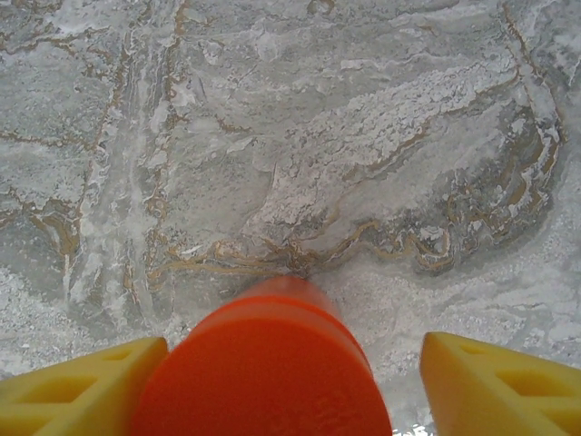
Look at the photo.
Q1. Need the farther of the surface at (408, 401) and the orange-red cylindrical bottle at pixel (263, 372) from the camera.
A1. surface at (408, 401)

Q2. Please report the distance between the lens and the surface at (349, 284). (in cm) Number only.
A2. 17.5

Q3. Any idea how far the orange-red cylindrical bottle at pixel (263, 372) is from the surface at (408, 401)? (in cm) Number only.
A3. 13.2

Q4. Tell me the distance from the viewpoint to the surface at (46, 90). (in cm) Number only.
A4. 18.6

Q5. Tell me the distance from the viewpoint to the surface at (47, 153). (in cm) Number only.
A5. 18.3

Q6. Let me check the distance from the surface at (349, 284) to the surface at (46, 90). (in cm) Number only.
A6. 18.8

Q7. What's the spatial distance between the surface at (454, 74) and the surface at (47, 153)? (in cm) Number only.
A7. 21.6

